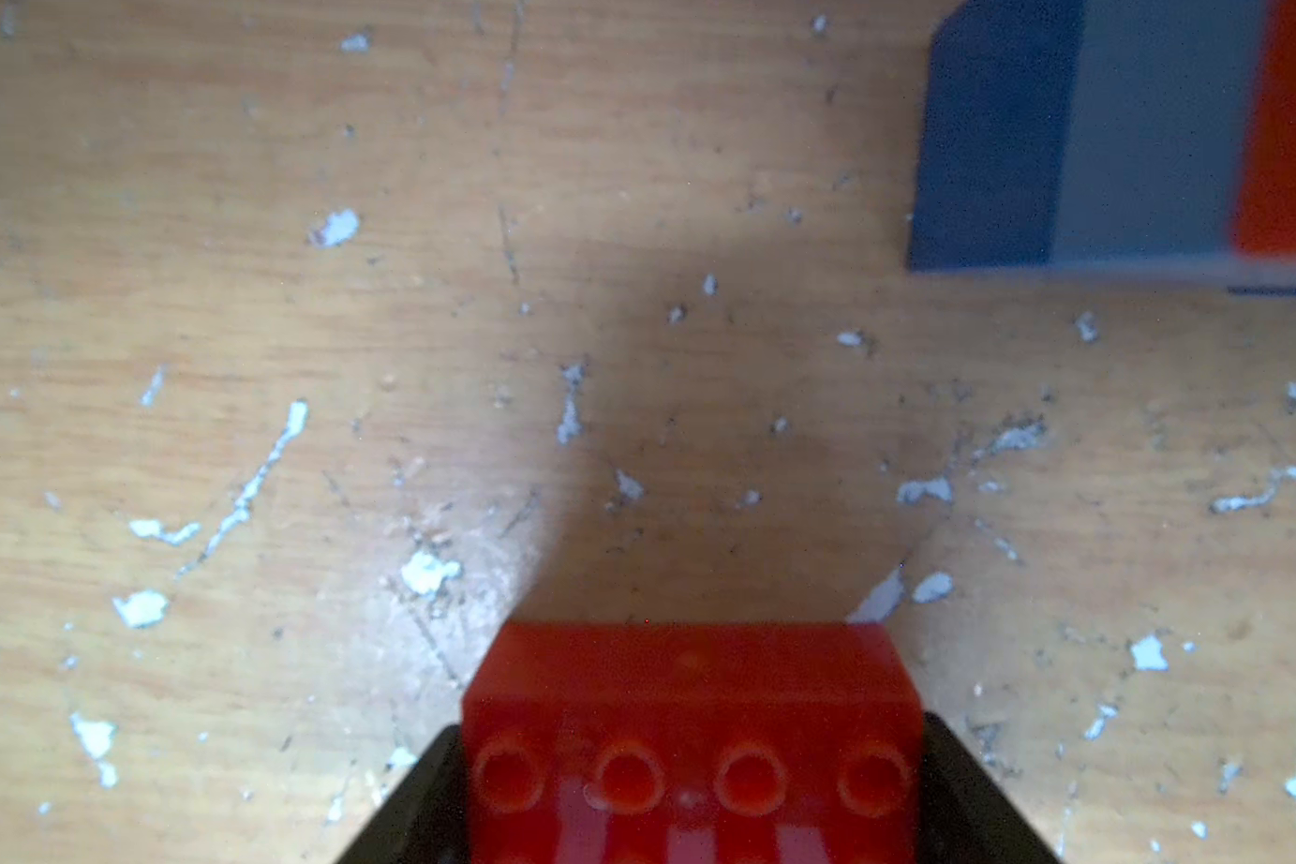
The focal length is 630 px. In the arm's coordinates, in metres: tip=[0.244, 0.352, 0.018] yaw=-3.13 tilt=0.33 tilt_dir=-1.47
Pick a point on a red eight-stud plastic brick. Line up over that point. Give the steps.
Red eight-stud plastic brick: pixel (694, 682)
Going straight down, the gripper lands at: (673, 756)
Offset right in the picture ≈ 0.003 m
Offset up in the picture ≈ 0.017 m
Picture right, in the arm's axes = (cos(yaw), sin(yaw)) = (cos(-3.13), sin(-3.13)) = (-1.000, -0.012)
Picture up, in the arm's axes = (-sin(yaw), cos(yaw)) = (0.012, -1.000)
Move = offset right · picture right + offset up · picture up = 0.003 · (-1.000, -0.012) + 0.017 · (0.012, -1.000) = (-0.003, -0.017) m
Target = tip + move = (0.244, 0.352) + (-0.003, -0.017) = (0.241, 0.335) m
Distance to move = √((-0.003)² + (-0.017)²) = 0.017 m
Lined up before the move (within 0.02 m)? 0.017 < 0.02, so yes
